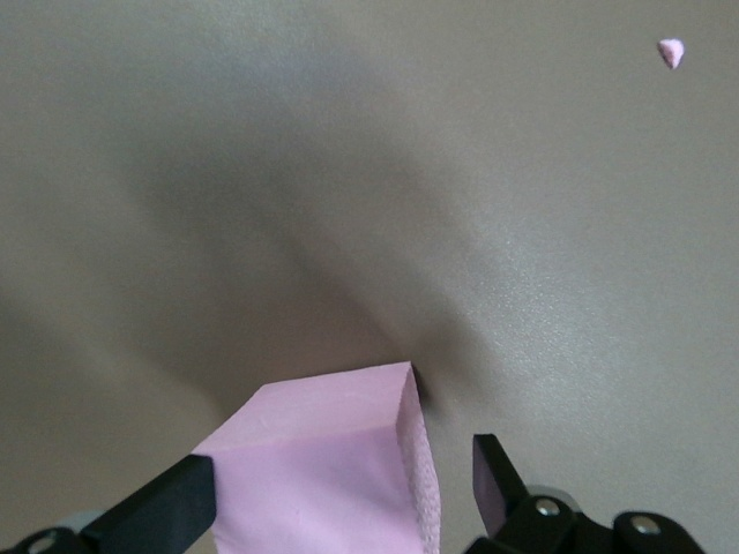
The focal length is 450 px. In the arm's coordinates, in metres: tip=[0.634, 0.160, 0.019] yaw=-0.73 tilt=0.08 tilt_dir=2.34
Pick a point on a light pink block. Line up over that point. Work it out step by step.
Light pink block: pixel (325, 464)
Going straight down, the gripper lands at: (342, 441)
Error right in the picture: about 0.000 m
Error up in the picture: about 0.012 m, ignoring height (the point only appears below the landing spot because of the viewpoint)
Picture right, in the arm's axes = (cos(yaw), sin(yaw)) = (cos(-0.73), sin(-0.73)) = (0.745, -0.667)
Picture up, in the arm's axes = (-sin(yaw), cos(yaw)) = (0.667, 0.745)
Move = error right * picture right + error up * picture up = 0.000 * (0.745, -0.667) + 0.012 * (0.667, 0.745) = (0.008, 0.009) m
New position = tip + move = (0.634, 0.160) + (0.008, 0.009) = (0.642, 0.169) m
Length of the move = sqrt(0.008^2 + 0.009^2) = 0.012 m
Lined up to begin with (within 0.02 m)? 0.012 < 0.02, so yes
